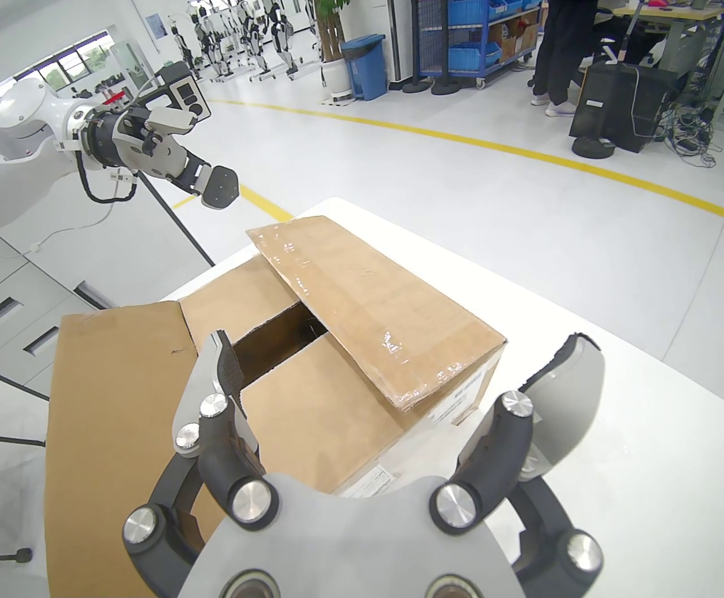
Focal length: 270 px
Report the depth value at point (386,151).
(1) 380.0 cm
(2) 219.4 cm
2
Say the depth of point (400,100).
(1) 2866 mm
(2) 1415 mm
1
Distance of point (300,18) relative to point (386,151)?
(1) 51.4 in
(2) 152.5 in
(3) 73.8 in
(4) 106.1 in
2
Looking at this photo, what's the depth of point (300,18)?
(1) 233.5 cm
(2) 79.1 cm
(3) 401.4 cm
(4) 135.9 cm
3
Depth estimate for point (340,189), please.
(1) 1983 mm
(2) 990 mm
1
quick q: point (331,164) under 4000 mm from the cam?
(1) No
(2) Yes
2
